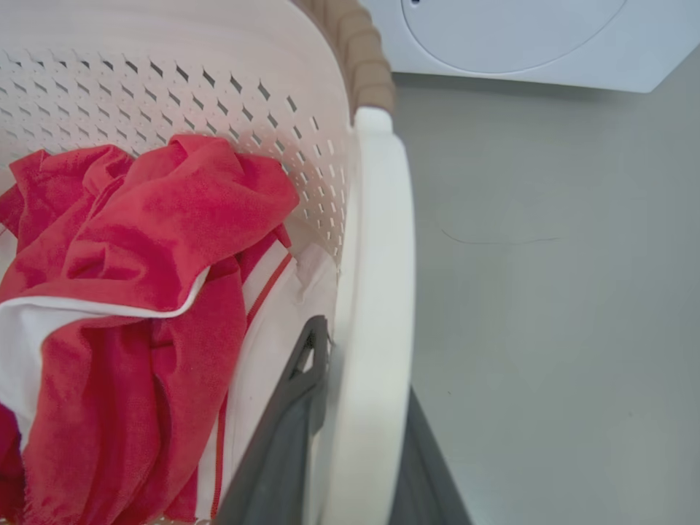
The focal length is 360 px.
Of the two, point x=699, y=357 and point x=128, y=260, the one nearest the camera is point x=128, y=260.
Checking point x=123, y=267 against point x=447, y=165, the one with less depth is point x=123, y=267.
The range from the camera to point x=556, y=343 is 19.5 centimeters.
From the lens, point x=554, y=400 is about 19.0 centimeters away.
